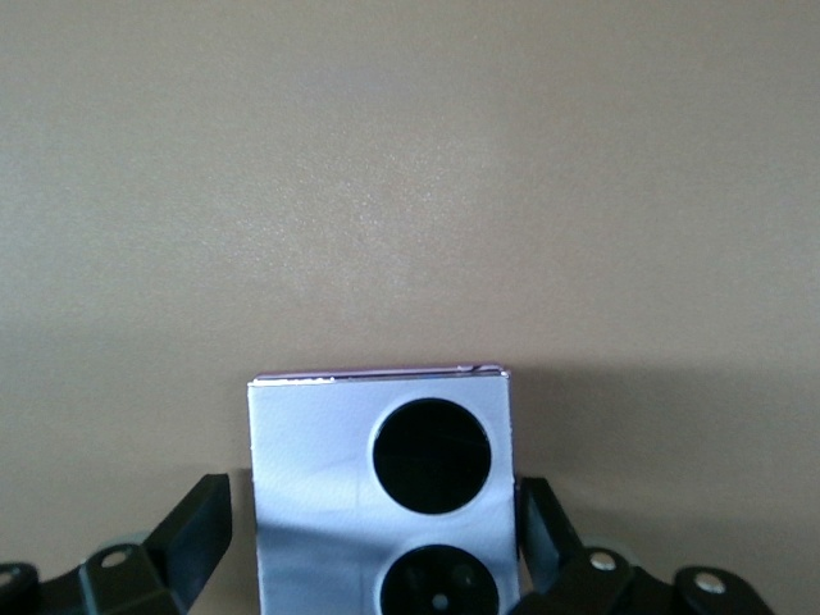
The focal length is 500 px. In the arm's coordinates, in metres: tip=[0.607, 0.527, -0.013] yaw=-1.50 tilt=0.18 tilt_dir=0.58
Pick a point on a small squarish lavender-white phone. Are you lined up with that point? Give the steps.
Small squarish lavender-white phone: at (314, 495)
Going straight down, the gripper lands at: (380, 489)
Gap right in the image ≈ -0.012 m
Gap up in the image ≈ 0.009 m
Image right, in the arm's axes = (cos(yaw), sin(yaw)) = (cos(-1.50), sin(-1.50)) = (0.071, -0.997)
Image up, in the arm's axes = (-sin(yaw), cos(yaw)) = (0.997, 0.071)
Move = gap right × image right + gap up × image up = -0.012 × (0.071, -0.997) + 0.009 × (0.997, 0.071) = (0.008, 0.013) m
Goal = tip + move = (0.607, 0.527) + (0.008, 0.013) = (0.615, 0.540) m
Distance to move = √(0.008² + 0.013²) = 0.015 m
Lined up (within 0.02 m)? 0.015 < 0.02, so yes
